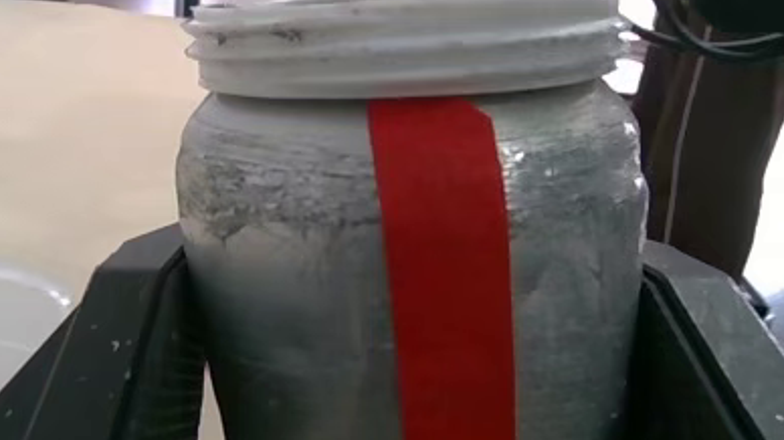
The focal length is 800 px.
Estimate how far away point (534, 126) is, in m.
0.068
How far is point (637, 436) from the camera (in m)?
0.076
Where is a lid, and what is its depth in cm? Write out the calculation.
Location: (483, 37)
Opposite edges: (189, 49), (619, 32)
Size in pixels = sqrt((619 - 189)**2 + (49 - 32)**2) = 430 px
Actual size ~ 3.9 cm
Depth = focal length * actual size / size in pixels = 800 * 3.9 / 430 = 7.3 cm
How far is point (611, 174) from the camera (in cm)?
7.0
